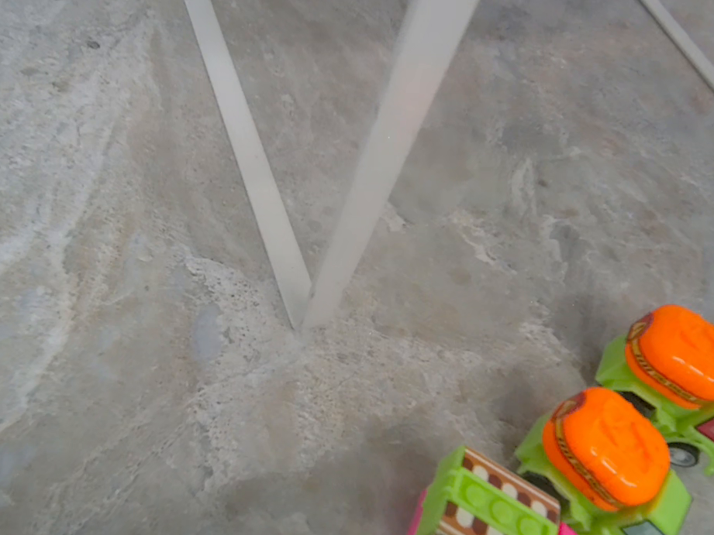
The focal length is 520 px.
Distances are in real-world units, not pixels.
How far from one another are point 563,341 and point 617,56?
194 millimetres

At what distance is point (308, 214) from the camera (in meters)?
0.20

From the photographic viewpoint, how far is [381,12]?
0.939ft

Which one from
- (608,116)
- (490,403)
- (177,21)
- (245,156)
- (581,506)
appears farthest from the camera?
(608,116)

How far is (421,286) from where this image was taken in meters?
0.20

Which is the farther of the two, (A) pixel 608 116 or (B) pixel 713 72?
(B) pixel 713 72

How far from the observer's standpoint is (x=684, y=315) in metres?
0.18

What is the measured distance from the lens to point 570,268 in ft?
0.76

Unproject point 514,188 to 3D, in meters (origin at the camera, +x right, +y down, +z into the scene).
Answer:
(0.068, -0.031, 0.247)

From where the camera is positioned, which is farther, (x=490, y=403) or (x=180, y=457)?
(x=490, y=403)

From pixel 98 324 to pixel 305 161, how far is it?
10.3 centimetres

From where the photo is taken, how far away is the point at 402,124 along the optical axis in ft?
0.36

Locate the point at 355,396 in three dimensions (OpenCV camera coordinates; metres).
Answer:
(-0.002, 0.041, 0.172)

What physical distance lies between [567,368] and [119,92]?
0.661 ft

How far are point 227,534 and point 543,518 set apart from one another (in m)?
0.08

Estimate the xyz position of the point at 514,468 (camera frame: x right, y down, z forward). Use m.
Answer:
(0.051, 0.063, 0.175)

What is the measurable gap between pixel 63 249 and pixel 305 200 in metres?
0.09

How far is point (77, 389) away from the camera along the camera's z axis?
14.5 cm

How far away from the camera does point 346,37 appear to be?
26.7 cm

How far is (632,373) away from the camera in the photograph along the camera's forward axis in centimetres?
18.4

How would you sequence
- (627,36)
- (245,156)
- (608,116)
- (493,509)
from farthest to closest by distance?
(627,36)
(608,116)
(245,156)
(493,509)

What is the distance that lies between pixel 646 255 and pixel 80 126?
243 millimetres
